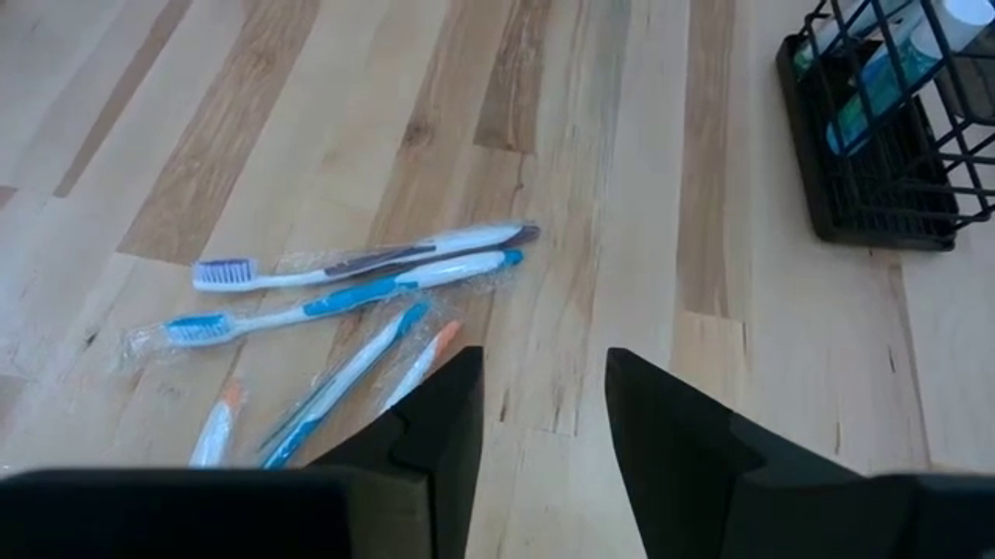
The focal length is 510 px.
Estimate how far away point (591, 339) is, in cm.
26.9
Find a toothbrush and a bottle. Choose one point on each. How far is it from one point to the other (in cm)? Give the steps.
Toothbrush: at (198, 331), depth ≈ 24.6 cm
Bottle: at (918, 59), depth ≈ 25.7 cm
Gap across the image ≈ 38.9 cm
Depth gap = 25.7 − 24.6 = 1.1 cm
Total distance = √(gap across the image² + depth gap²) = √(38.9² + 1.1²) = 38.9 cm
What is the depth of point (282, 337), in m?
0.262
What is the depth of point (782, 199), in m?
0.310
